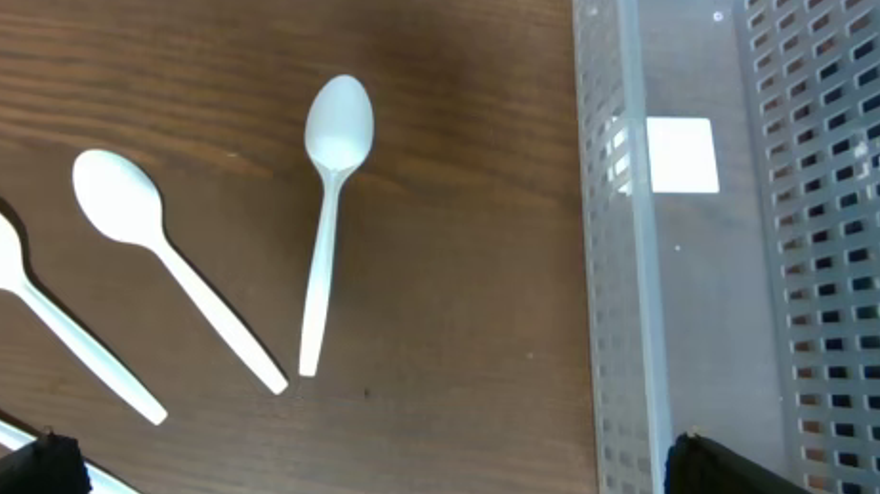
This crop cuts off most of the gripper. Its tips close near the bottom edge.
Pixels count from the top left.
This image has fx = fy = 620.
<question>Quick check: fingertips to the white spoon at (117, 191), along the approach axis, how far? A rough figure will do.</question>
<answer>9 inches</answer>
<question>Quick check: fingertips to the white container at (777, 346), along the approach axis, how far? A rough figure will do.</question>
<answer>8 inches</answer>
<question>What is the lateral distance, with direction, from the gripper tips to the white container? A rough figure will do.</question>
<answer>right: 9 inches</answer>
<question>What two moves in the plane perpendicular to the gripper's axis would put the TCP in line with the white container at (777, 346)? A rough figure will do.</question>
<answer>right: 9 inches / down: 5 inches</answer>
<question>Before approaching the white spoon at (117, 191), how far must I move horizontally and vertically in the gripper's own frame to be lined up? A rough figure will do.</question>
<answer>left: 5 inches / down: 2 inches</answer>
